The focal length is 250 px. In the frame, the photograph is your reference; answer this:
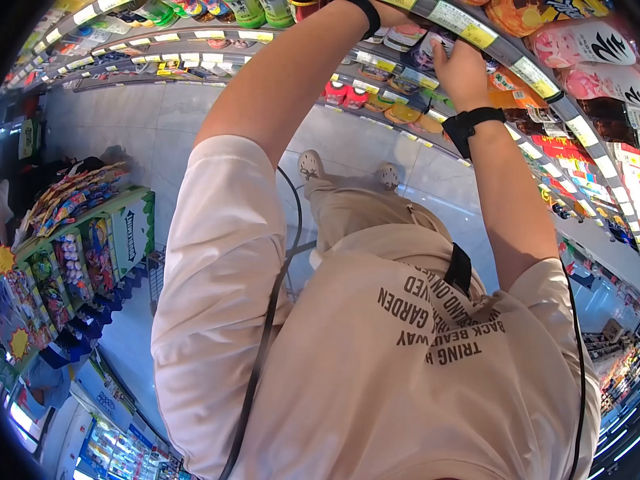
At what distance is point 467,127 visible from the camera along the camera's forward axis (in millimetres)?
261

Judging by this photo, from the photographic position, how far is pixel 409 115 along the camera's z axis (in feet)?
2.811

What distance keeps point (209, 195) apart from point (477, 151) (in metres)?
0.312

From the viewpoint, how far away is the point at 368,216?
520 mm

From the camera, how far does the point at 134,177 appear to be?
1.298 m

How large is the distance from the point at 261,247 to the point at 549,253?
1.071 feet

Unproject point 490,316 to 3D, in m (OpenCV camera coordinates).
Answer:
(0.225, 0.102, 0.258)

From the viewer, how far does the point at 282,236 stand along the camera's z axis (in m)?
0.217

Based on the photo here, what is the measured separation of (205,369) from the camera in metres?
0.122

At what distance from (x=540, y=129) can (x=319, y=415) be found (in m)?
0.653

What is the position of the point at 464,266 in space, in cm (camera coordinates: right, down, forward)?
(22.6, 4.1, 33.9)

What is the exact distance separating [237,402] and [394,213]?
48.5cm

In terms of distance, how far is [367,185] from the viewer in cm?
136.7

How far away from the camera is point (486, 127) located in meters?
0.234

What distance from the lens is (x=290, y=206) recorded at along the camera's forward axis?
1370mm

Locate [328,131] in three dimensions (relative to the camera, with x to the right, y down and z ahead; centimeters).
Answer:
(3.7, -57.0, 119.9)
